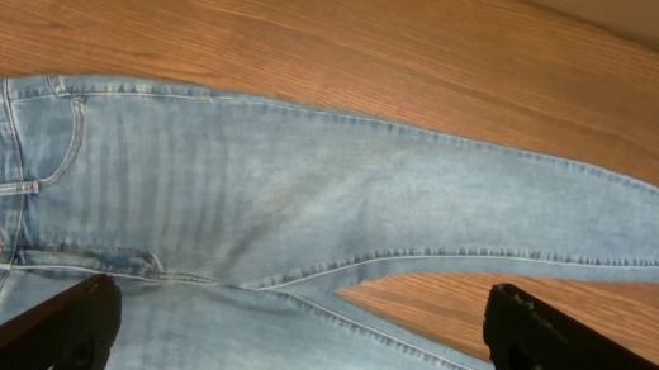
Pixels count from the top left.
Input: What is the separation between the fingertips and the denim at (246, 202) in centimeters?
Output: 38.6 cm, roughly.
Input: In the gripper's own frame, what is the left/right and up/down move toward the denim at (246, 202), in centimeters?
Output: Go 6.8 cm left and 18.9 cm down.
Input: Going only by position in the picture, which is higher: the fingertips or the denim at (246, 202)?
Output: In the picture, the denim at (246, 202) appears higher than the fingertips.
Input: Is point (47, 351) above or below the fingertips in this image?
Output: In the image, point (47, 351) is below the fingertips.
